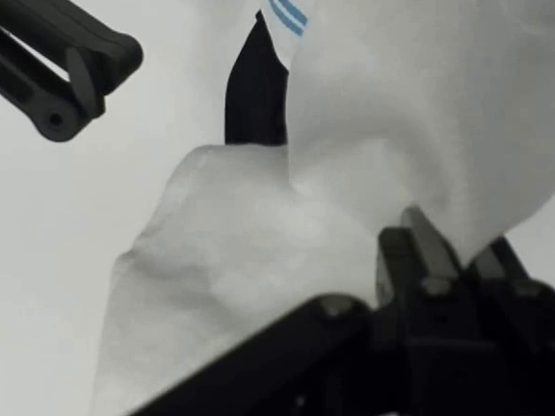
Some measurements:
**Question:** Looking at this photo, what's the depth of the surface at (213, 372) in millimeters? Leave out the unit.
**Answer:** 105

**Question:** Looking at this photo, what's the depth of the surface at (402, 242) in millimeters? Leave out the unit.
**Answer:** 158

**Question:** Looking at this photo, what's the depth of the surface at (329, 397) in millimeters? Leave out the unit.
**Answer:** 121

**Question:** Looking at this photo, what's the depth of the surface at (5, 239) in millimeters? Leave out the unit.
**Answer:** 694

**Question:** Looking at this photo, what's the depth of the surface at (332, 399) in millimeters? Leave out the unit.
**Answer:** 121

**Question:** Looking at this photo, what's the depth of the surface at (281, 349) in millimeters? Leave out the unit.
**Answer:** 110

